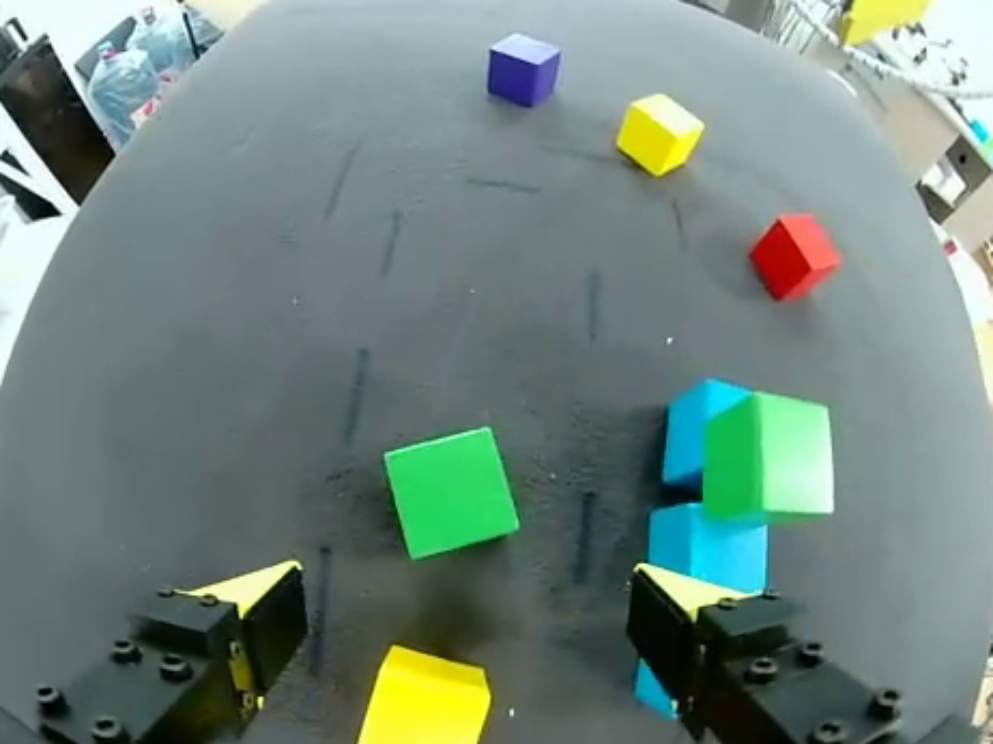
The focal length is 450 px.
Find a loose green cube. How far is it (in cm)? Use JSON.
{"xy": [452, 491], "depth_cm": 11.8}
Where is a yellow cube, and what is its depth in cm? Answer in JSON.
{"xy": [424, 712], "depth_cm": 9.7}
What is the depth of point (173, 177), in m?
0.191
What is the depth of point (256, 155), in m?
0.195
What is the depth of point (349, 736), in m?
0.118
